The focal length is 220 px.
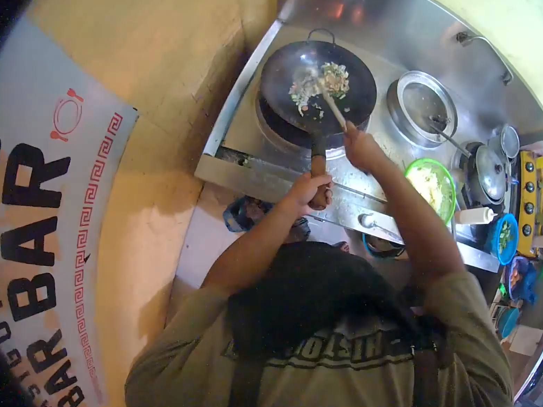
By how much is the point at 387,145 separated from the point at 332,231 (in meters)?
0.824

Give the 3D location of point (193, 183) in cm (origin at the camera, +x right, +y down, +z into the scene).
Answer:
(-44.4, -11.3, 116.5)

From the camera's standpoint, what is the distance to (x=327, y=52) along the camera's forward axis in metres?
0.581

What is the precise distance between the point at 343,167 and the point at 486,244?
781 millimetres

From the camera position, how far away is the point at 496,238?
528 mm

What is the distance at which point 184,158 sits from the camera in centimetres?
95.0

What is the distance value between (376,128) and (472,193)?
48.0 cm

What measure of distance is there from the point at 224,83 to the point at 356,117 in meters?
0.745

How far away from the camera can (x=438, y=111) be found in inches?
24.27

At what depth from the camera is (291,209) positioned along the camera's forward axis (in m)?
0.453

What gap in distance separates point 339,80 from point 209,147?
0.478 m

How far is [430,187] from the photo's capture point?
1.868 feet

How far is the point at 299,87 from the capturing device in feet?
2.069

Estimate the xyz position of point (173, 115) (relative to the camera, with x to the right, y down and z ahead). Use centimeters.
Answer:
(-40.1, -34.6, 75.2)

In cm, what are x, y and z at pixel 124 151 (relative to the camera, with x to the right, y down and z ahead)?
(-47.0, -15.9, 55.2)

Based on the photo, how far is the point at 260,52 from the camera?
0.662 m

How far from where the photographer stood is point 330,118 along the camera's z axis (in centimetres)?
63.6
